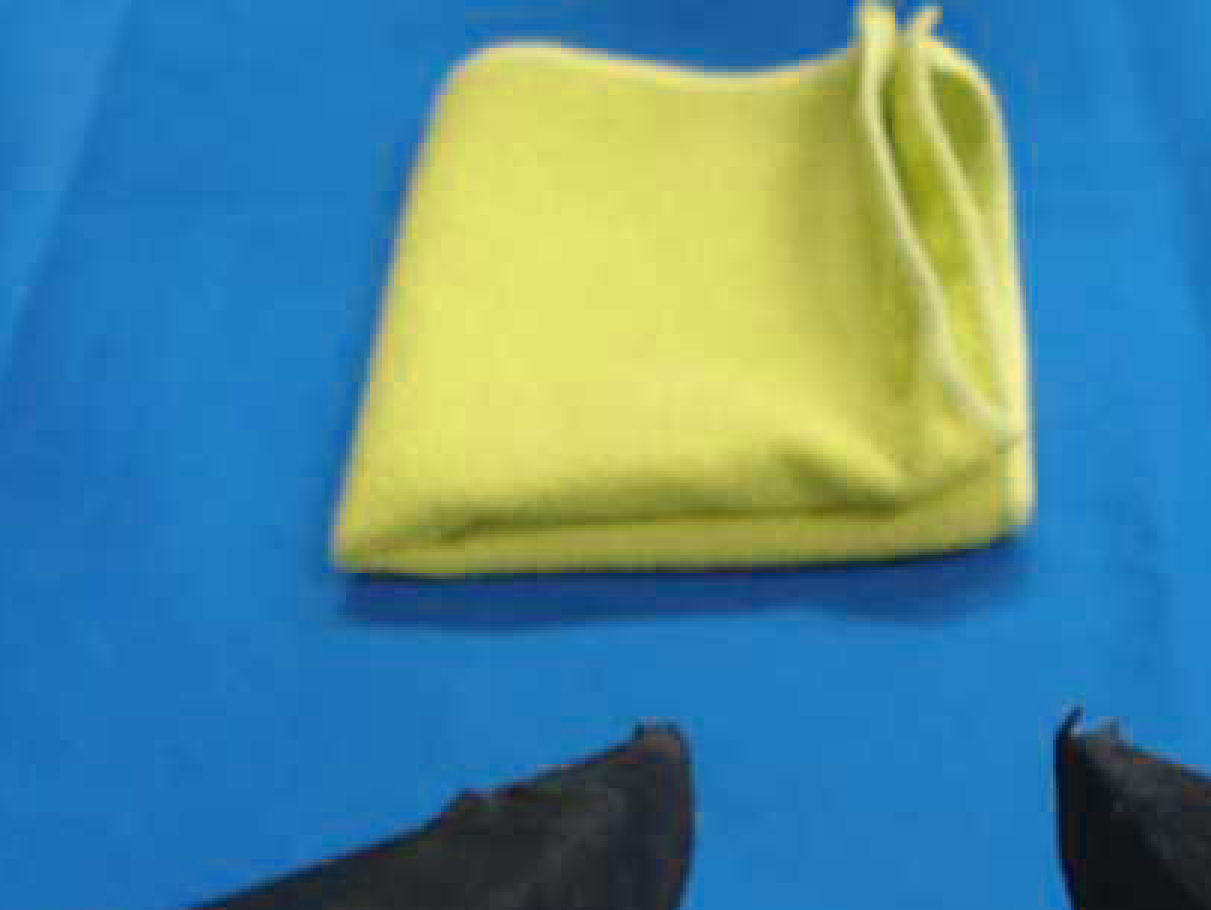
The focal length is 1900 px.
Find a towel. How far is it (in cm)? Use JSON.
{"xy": [699, 320], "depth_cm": 40.2}
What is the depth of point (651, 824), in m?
0.15
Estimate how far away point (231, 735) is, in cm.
37.1
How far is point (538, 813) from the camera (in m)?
0.13
